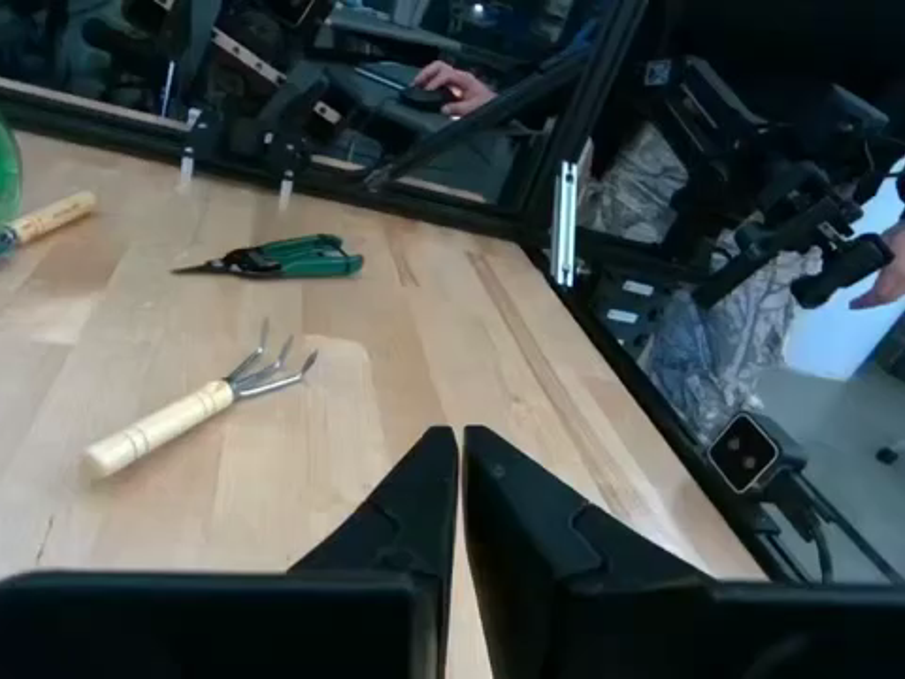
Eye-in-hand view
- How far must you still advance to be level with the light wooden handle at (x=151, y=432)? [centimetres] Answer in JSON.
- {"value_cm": 16.9}
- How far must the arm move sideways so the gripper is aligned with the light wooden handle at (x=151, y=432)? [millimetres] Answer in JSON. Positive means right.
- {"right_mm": -132}
